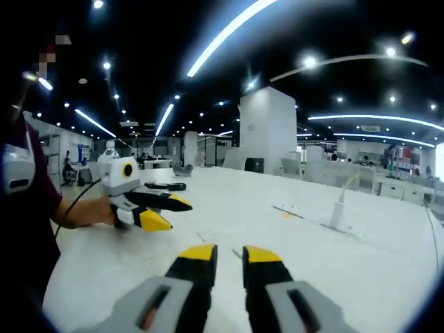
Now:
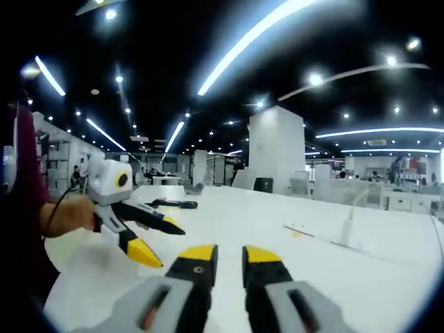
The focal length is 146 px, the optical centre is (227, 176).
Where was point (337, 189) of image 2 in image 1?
[328, 171]
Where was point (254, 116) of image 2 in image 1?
[245, 96]
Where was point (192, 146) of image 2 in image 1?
[182, 127]
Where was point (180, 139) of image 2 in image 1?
[170, 121]
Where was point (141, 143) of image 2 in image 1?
[131, 128]
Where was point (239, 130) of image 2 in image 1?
[230, 110]
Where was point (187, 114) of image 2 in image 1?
[177, 96]
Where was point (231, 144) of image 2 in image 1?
[222, 125]
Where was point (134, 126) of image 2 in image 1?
[124, 111]
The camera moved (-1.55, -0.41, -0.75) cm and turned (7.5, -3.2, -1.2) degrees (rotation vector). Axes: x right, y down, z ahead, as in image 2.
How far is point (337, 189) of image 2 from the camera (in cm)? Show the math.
Match in image 1: (328, 171)
Lens distortion: too large to triangulate
Depth by eye ≈ 91.8 cm
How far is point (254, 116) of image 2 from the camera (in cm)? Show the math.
Match in image 1: (245, 96)
Lens distortion: too large to triangulate
Depth by eye ≈ 358.0 cm
